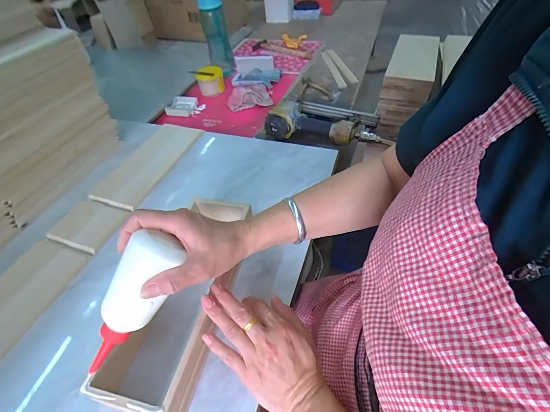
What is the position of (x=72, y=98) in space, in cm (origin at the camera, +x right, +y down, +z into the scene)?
(-40.7, -21.6, 57.2)

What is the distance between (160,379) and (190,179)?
14.12 inches

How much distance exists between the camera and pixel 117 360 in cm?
33.9

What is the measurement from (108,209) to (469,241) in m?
0.571

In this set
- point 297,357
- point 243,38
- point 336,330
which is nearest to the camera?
point 297,357

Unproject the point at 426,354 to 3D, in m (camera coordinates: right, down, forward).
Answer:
(0.089, 0.087, 0.168)

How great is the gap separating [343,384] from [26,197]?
612 millimetres

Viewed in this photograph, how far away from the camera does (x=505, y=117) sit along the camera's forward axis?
0.184m

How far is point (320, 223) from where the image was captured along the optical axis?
35.4 cm

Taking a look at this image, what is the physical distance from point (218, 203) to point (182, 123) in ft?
1.510

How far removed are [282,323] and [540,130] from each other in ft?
0.947

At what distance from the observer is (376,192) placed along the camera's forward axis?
353mm

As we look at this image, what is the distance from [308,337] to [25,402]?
0.345 metres

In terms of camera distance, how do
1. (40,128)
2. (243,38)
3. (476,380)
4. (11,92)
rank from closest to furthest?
1. (476,380)
2. (11,92)
3. (40,128)
4. (243,38)

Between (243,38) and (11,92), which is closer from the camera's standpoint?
(11,92)

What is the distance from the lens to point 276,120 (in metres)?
0.632

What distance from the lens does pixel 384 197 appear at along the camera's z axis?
1.167 ft

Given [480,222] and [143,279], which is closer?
[480,222]

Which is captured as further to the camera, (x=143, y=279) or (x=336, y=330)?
(x=336, y=330)

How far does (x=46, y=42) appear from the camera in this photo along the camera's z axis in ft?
1.599

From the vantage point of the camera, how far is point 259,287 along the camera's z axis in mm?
414

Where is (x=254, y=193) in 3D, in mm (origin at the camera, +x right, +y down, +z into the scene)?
(-40, -24, 556)

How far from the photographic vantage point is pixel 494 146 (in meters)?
0.183
